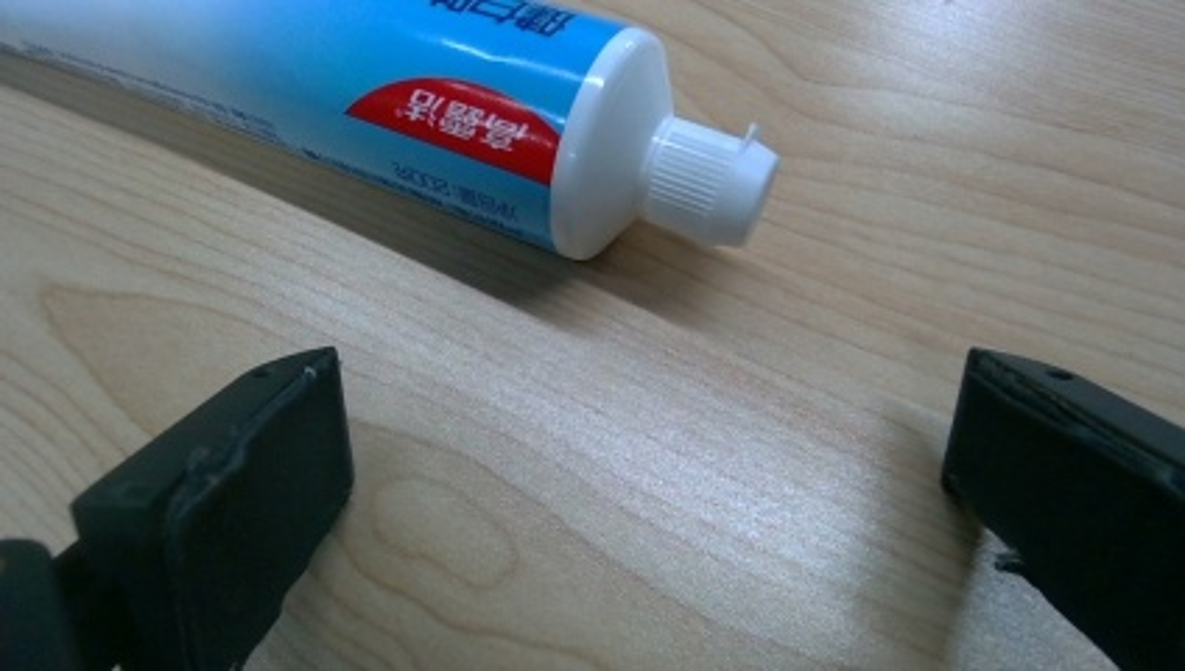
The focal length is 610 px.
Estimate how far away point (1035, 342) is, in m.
0.108
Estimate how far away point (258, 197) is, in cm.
12.3
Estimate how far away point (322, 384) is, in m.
0.075
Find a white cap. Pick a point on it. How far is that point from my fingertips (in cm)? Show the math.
Where the fingertips would meet: pixel (639, 370), depth ≈ 11.2 cm
White cap: pixel (708, 166), depth ≈ 9.1 cm
Ahead = object depth - fingertip depth = 9.1 - 11.2 = -2.1 cm
Right of the fingertips ≈ 0.9 cm
Down from the fingertips ≈ -3.2 cm
Total distance = sqrt(ahead^2 + right^2 + down^2) = sqrt((-2.1)^2 + 0.9^2 + (-3.2)^2) = 3.9 cm
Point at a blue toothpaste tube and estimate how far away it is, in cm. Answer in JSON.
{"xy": [487, 104], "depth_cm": 8.9}
